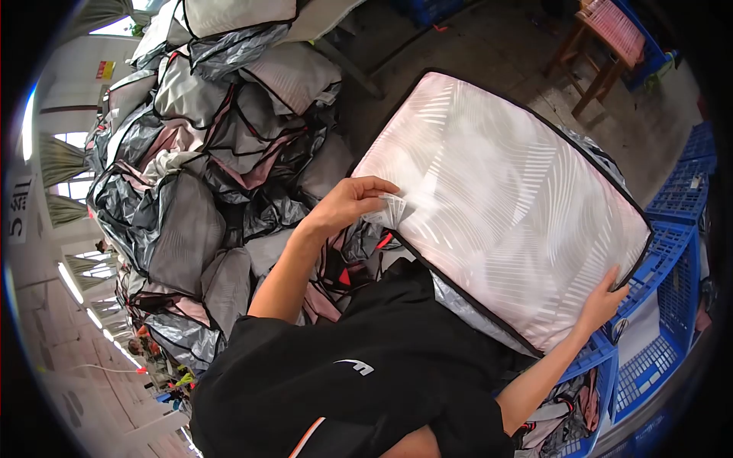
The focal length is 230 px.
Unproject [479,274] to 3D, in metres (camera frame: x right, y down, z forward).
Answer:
(0.178, 0.077, 0.336)

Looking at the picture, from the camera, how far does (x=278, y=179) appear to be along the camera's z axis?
3.038 ft

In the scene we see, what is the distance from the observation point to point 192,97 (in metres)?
0.480

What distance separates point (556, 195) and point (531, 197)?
0.175 feet

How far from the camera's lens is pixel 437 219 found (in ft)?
1.205

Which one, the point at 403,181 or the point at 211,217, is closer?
the point at 403,181

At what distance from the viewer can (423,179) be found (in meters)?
0.384

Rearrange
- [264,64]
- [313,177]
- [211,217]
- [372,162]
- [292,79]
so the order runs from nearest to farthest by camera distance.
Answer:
[372,162]
[264,64]
[292,79]
[211,217]
[313,177]

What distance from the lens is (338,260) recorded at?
3.600ft

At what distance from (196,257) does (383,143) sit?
694 mm

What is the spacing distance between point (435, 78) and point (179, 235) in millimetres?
778

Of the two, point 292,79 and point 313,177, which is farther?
point 313,177

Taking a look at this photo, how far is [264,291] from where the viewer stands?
0.353 m

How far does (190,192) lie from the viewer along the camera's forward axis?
0.558m

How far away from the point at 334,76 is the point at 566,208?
0.791 meters

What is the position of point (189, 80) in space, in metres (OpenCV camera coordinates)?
(-0.563, -0.467, 0.470)

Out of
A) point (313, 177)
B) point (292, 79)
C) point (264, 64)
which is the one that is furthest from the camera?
point (313, 177)

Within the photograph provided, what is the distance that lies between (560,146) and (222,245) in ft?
3.499

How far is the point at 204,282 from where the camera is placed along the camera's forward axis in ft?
2.115

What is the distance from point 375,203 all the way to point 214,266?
655 mm

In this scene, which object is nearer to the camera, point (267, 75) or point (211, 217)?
point (267, 75)

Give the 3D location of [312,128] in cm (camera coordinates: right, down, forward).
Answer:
(-22.0, -40.1, 87.5)

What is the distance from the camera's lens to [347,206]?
1.159 ft
